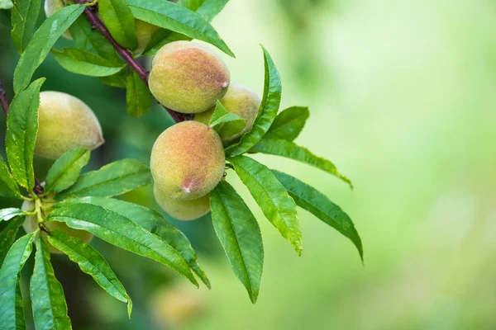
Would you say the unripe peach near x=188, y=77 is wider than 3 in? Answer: No.
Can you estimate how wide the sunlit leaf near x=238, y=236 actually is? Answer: Just about 0.9 in.
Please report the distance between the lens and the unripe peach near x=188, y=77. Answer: It's 18.7 in away.
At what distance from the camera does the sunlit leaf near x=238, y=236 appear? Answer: Depth: 18.0 in.
